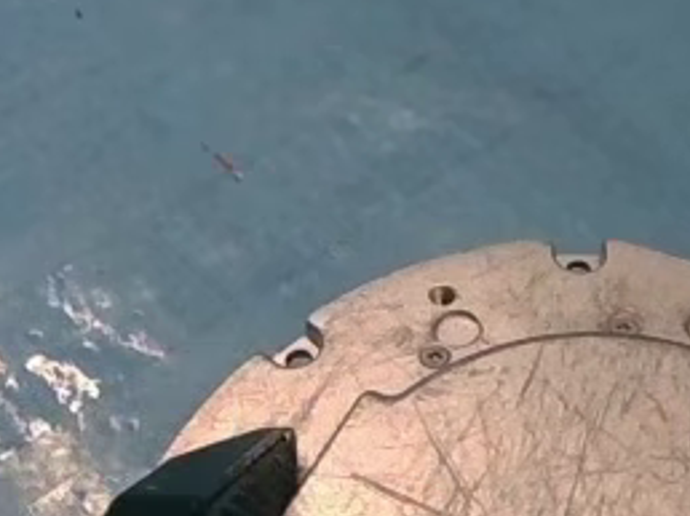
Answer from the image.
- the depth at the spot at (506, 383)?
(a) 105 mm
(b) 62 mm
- (a)
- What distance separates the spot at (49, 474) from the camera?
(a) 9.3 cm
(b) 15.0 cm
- (b)
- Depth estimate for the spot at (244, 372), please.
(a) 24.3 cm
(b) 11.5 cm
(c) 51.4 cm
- (b)
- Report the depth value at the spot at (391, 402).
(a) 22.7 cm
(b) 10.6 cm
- (b)
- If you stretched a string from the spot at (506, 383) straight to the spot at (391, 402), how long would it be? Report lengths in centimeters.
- 1.2 cm
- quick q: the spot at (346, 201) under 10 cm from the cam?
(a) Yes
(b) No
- (b)
